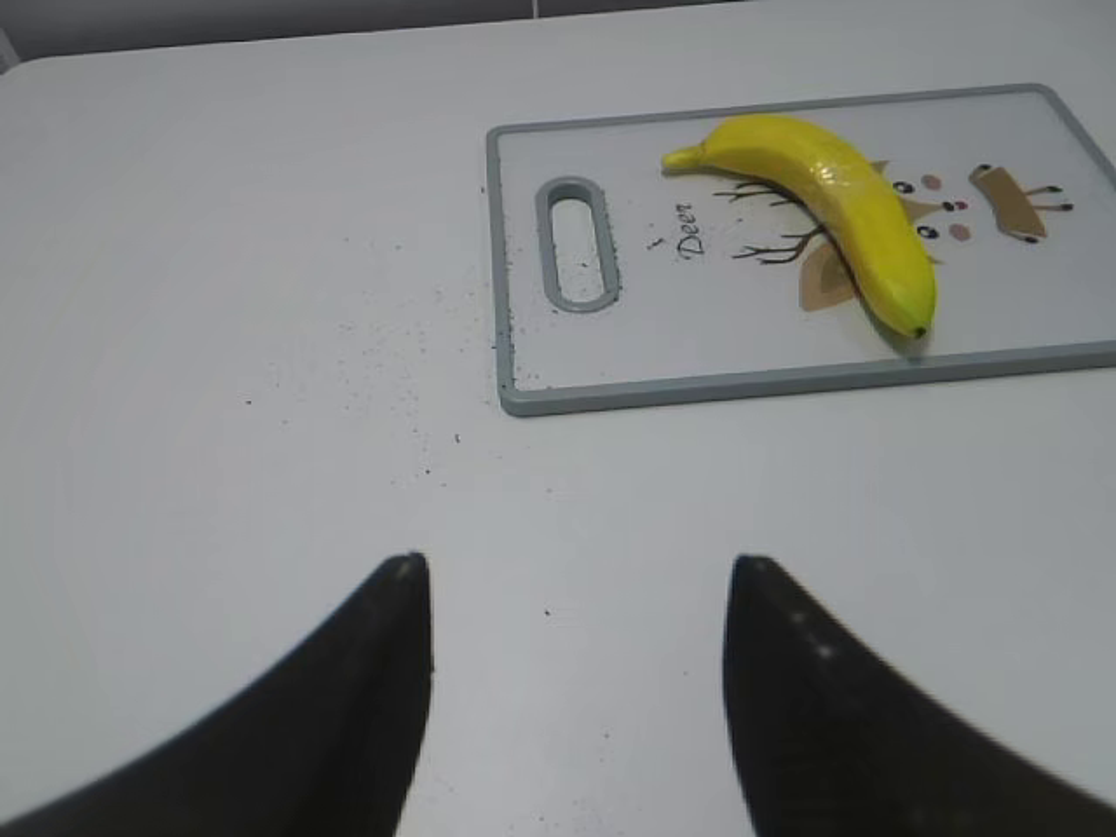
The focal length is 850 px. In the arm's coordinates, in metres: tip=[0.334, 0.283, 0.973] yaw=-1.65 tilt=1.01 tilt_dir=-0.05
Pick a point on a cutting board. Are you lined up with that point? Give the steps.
Cutting board: at (649, 286)
Spot straight below the gripper: below the picture
Gap right in the picture ≈ 0.031 m
Gap up in the picture ≈ 0.278 m
Picture right, in the arm's axes = (cos(yaw), sin(yaw)) = (cos(-1.65), sin(-1.65)) = (-0.079, -0.997)
Picture up, in the arm's axes = (-sin(yaw), cos(yaw)) = (0.997, -0.079)
Move = gap right * picture right + gap up * picture up = 0.031 * (-0.079, -0.997) + 0.278 * (0.997, -0.079) = (0.275, -0.053) m
Goal = tip + move = (0.334, 0.283) + (0.275, -0.053) = (0.609, 0.230) m
Length of the move = sqrt(0.275^2 + (-0.053)^2) = 0.280 m
Lined up (within 0.02 m)? 0.280 >= 0.02, so no
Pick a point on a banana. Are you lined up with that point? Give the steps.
Banana: at (789, 152)
Spot straight below the gripper: below the picture
Gap right in the picture ≈ 0.111 m
Gap up in the picture ≈ 0.349 m
Picture right, in the arm's axes = (cos(yaw), sin(yaw)) = (cos(-1.65), sin(-1.65)) = (-0.079, -0.997)
Picture up, in the arm's axes = (-sin(yaw), cos(yaw)) = (0.997, -0.079)
Move = gap right * picture right + gap up * picture up = 0.111 * (-0.079, -0.997) + 0.349 * (0.997, -0.079) = (0.339, -0.138) m
Goal = tip + move = (0.334, 0.283) + (0.339, -0.138) = (0.673, 0.145) m
Length of the move = sqrt(0.339^2 + (-0.138)^2) = 0.366 m
Lined up (within 0.02 m)? 0.366 >= 0.02, so no
